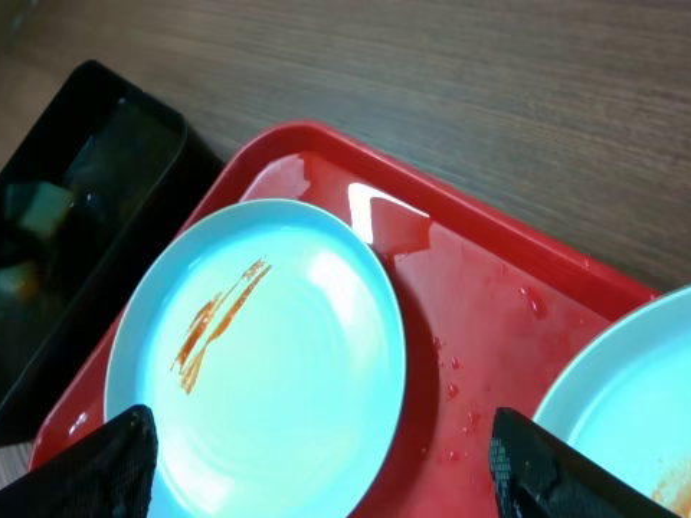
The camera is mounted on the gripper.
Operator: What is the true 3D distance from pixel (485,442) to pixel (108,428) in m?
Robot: 0.162 m
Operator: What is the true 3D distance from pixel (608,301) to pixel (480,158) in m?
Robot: 0.093 m
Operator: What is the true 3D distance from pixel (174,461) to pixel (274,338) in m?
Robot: 0.088 m
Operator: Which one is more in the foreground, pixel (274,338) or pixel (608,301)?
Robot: pixel (608,301)
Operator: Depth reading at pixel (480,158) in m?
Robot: 0.242 m
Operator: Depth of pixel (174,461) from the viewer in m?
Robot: 0.253 m
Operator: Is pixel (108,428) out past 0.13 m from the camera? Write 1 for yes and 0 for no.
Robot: 0
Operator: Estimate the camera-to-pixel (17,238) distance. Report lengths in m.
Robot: 0.323 m
